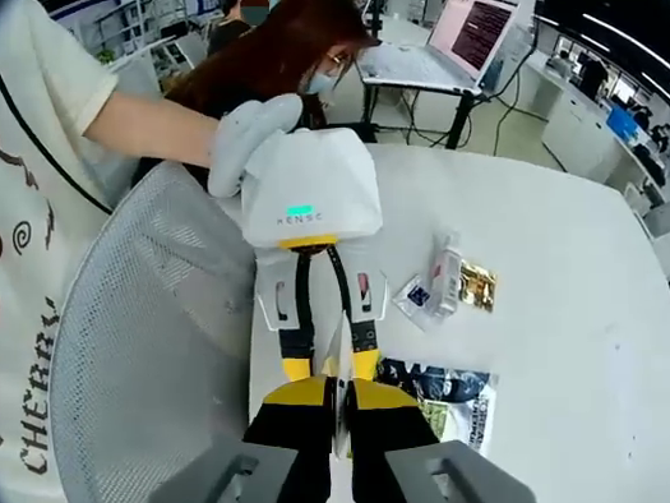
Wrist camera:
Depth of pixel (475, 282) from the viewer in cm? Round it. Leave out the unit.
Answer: 33
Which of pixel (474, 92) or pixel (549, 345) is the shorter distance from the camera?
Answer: pixel (549, 345)
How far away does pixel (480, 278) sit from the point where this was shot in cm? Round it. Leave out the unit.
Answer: 34
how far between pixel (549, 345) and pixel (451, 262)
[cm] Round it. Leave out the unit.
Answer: 20
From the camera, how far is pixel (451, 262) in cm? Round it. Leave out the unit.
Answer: 32
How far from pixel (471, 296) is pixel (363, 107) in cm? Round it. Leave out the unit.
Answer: 161
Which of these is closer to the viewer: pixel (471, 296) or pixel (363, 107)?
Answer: pixel (471, 296)
